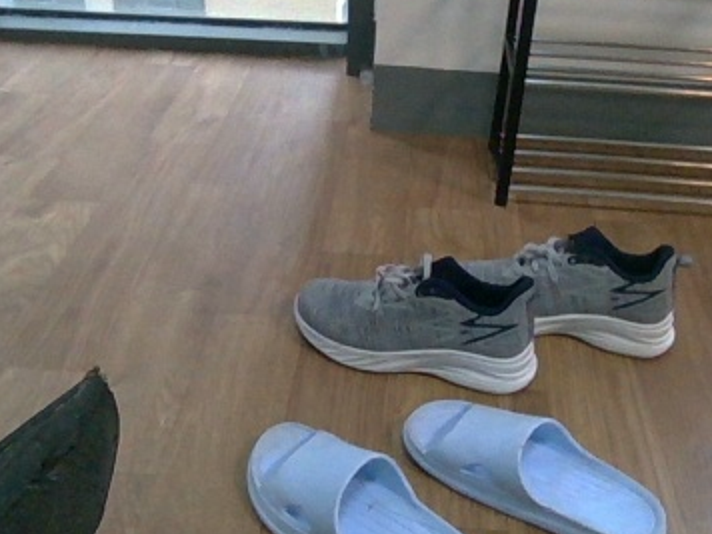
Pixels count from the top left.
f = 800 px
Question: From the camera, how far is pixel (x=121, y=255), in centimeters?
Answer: 100.7 cm

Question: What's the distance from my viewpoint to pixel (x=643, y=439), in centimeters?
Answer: 76.3 cm

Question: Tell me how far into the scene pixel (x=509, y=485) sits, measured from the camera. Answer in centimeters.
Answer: 68.4 cm

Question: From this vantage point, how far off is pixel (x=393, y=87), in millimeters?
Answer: 1242 mm

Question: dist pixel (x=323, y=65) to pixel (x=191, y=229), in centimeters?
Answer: 68.1 cm

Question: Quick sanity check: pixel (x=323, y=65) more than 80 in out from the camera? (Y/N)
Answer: N

